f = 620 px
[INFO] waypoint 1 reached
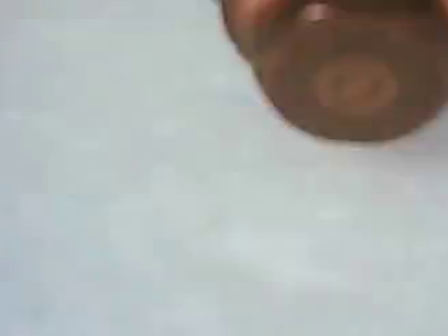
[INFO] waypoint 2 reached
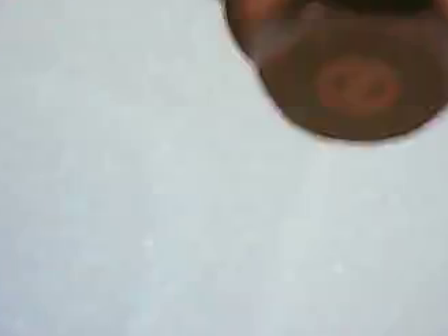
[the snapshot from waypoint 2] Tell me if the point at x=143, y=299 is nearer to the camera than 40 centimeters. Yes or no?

Yes.

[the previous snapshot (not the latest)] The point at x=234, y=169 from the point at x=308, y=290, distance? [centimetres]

roughly 4.4 centimeters

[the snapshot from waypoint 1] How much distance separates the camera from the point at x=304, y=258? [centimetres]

Roughly 16.7 centimeters.

